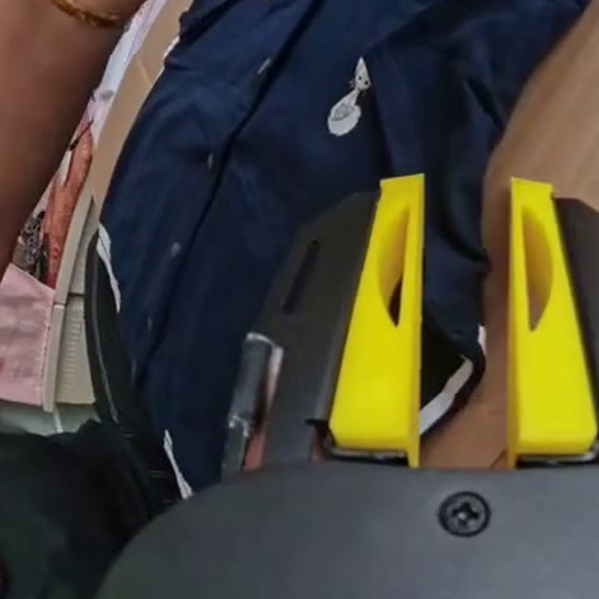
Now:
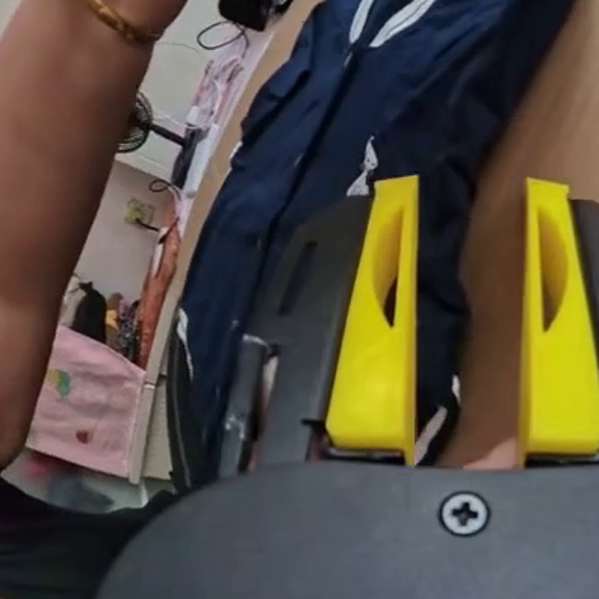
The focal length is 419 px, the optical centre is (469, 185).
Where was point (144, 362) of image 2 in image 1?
[53, 280]
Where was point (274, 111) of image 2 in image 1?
[225, 6]
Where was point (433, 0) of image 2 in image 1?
out of view
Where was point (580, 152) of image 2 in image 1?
out of view
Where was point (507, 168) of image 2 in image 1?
[553, 106]
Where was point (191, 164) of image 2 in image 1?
[110, 60]
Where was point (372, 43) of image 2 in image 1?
out of view
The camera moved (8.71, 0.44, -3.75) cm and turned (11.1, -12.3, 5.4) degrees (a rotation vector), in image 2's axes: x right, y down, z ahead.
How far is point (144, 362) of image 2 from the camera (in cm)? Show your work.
Match in image 1: (53, 280)
Lens distortion: too large to triangulate
Depth by eye: about 155.5 cm
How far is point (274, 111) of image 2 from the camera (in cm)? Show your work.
Match in image 1: (225, 6)
Lens distortion: too large to triangulate
Depth by eye: about 76.1 cm
